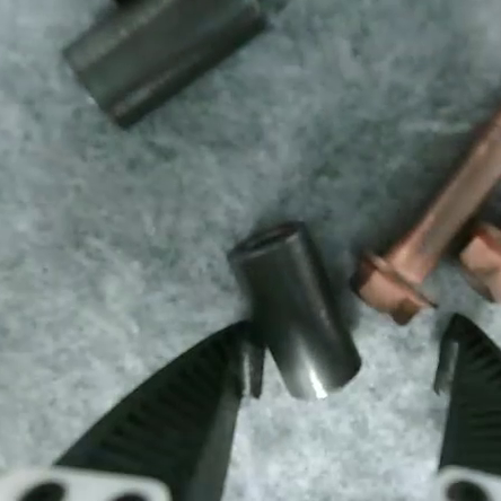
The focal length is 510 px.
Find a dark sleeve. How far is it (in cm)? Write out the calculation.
Location: (296, 322)
Opposite edges: (263, 231), (327, 396)
Apparent size = √((327 − 263)² + (396 − 231)²) = 177 px
True size ≈ 3.7 cm
Depth = focal length × true size ÷ apparent size = 510 × 3.7 ÷ 177 = 10.7 cm
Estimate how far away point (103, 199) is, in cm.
10.3
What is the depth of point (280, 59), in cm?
10.0
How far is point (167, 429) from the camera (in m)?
0.088
